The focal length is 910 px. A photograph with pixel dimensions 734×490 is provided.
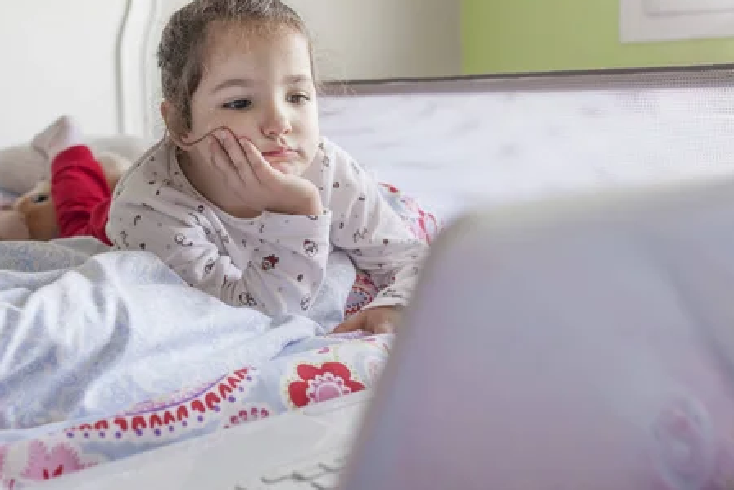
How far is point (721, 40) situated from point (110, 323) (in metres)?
1.83

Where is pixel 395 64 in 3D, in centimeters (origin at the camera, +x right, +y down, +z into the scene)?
(8, -53, 271)

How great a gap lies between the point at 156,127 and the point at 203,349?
4.56 feet

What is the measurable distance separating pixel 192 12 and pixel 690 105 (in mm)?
589

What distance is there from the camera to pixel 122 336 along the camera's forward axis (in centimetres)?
72

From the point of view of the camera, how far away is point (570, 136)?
1.08 meters

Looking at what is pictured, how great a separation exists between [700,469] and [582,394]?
0.13m

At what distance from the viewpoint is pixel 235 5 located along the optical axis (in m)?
1.08

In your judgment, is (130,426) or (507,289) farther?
(130,426)

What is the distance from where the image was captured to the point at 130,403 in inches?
26.7

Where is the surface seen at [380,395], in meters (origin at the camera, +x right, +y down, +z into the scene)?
(0.00, 0.04, 0.25)

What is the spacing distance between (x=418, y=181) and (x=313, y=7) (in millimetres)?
1171

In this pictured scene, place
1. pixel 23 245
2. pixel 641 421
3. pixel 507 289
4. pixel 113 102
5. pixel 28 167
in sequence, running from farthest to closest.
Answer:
pixel 113 102 > pixel 28 167 > pixel 23 245 > pixel 641 421 > pixel 507 289

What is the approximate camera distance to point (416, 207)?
52.2 inches

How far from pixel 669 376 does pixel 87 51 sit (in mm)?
1985

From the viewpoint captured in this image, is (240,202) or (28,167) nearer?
(240,202)

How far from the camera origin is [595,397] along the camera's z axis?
0.30 m

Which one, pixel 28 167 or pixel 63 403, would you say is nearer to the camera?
pixel 63 403

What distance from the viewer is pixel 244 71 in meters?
1.05

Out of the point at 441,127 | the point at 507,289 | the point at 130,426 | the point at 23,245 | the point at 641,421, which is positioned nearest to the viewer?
the point at 507,289

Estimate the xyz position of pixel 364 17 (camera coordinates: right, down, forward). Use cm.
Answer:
(-1, -65, 260)

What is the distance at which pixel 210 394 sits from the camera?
2.07 feet

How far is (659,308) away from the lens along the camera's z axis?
0.30 metres
